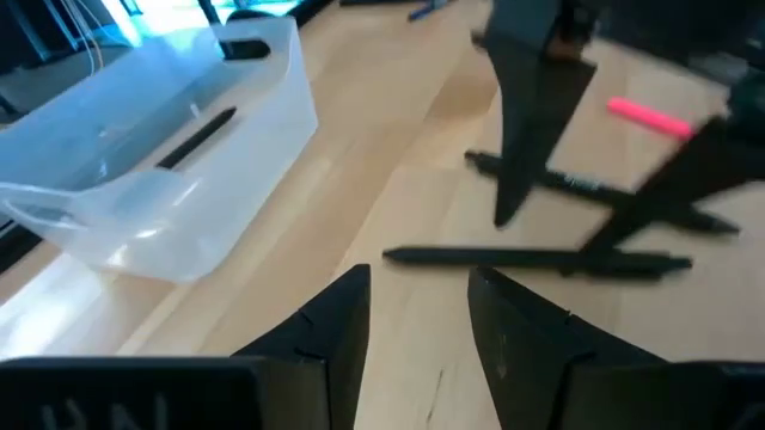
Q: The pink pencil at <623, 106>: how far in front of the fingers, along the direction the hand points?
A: 181 mm
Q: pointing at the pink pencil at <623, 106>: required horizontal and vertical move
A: right: 154 mm / up: 38 mm
